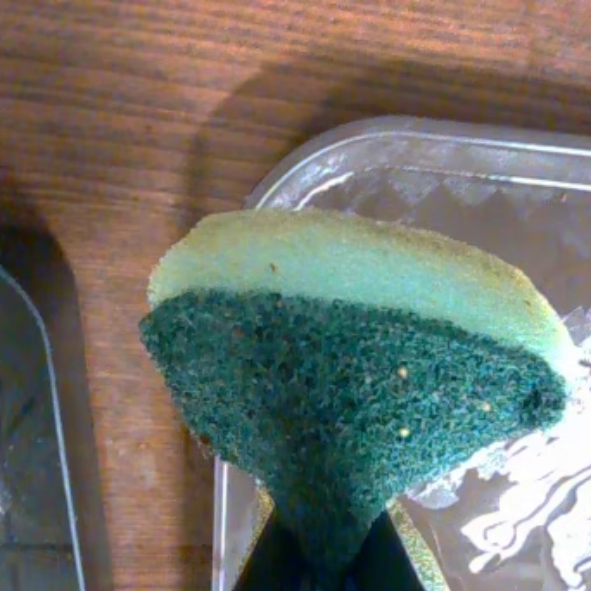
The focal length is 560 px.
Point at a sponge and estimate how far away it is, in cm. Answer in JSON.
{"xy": [362, 351], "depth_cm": 6.9}
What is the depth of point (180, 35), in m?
0.150
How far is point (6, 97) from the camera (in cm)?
15.2
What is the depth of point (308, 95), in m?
0.158
